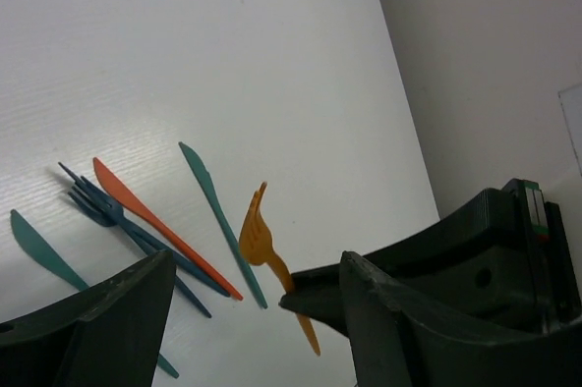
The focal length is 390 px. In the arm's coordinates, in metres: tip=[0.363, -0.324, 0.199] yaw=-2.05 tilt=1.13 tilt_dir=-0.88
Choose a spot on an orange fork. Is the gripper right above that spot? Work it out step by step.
Orange fork: at (261, 240)
Going straight down, the gripper lands at: (102, 256)
Error right in the image ≈ 0.024 m
Error up in the image ≈ 0.009 m
Image right, in the arm's axes = (cos(yaw), sin(yaw)) = (cos(-2.05), sin(-2.05)) = (-0.461, -0.887)
Image up, in the arm's axes = (-sin(yaw), cos(yaw)) = (0.887, -0.461)
Move = error right * image right + error up * image up = 0.024 * (-0.461, -0.887) + 0.009 * (0.887, -0.461) = (-0.003, -0.025) m
Target = tip + move = (0.363, -0.324) + (-0.003, -0.025) = (0.360, -0.349) m
Length of the move = sqrt((-0.003)^2 + (-0.025)^2) = 0.025 m
Lined up (within 0.02 m)? 0.025 >= 0.02, so no
